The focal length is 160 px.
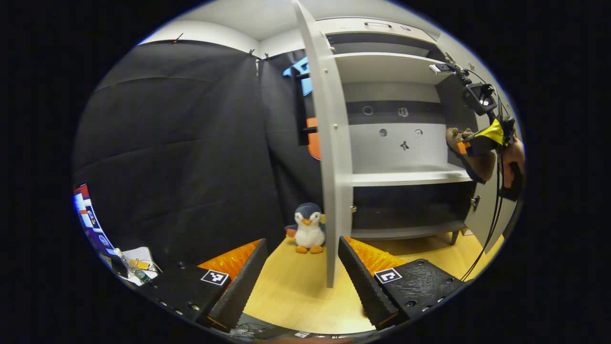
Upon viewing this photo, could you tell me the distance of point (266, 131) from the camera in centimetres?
92.9

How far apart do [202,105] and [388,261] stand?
808 mm

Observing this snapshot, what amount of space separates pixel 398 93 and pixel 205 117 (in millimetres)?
906

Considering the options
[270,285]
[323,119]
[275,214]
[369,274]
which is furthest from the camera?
[275,214]

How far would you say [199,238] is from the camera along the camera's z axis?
51.5cm

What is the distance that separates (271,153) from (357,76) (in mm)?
732

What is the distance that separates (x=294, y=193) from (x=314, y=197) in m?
0.146

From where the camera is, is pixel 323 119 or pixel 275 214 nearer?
pixel 323 119

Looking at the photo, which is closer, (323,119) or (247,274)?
(247,274)

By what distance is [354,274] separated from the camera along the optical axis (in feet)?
0.283

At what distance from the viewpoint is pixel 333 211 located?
172mm

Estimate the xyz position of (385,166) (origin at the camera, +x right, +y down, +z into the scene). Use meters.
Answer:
(0.364, -0.038, 0.617)

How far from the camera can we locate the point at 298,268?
431 mm

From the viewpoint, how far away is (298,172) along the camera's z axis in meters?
1.012

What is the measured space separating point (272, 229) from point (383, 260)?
1003 mm

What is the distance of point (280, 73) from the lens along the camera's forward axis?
32.96 inches

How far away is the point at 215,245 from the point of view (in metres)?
0.583

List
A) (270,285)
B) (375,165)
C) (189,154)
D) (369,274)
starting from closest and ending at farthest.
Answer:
(369,274) < (270,285) < (189,154) < (375,165)

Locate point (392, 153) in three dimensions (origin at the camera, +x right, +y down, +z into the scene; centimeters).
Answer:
(39.5, -10.6, 59.7)

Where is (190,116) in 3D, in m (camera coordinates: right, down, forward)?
(-0.493, -0.282, 0.475)

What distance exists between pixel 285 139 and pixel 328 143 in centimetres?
83.5

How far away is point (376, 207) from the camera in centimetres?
54.3

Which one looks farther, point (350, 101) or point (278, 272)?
point (350, 101)
